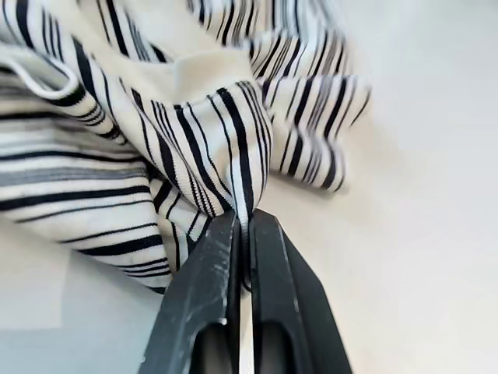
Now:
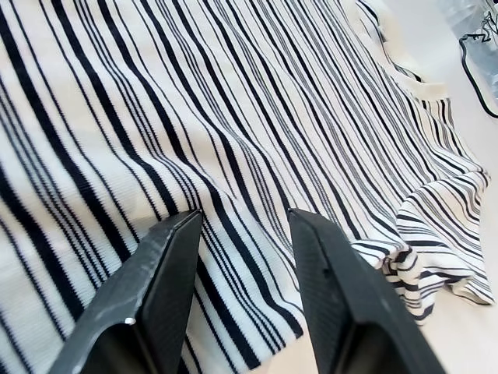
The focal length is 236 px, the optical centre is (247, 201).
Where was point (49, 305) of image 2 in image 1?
moved
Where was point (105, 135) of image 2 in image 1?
moved
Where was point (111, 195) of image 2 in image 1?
moved
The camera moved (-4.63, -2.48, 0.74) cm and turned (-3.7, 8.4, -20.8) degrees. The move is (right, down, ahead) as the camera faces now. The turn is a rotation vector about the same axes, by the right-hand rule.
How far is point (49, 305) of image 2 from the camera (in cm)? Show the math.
Match in image 1: it moved, so can't triangulate
Depth ~ 6.9 cm
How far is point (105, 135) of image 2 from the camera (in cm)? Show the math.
Match in image 1: it moved, so can't triangulate
Depth ~ 9.0 cm
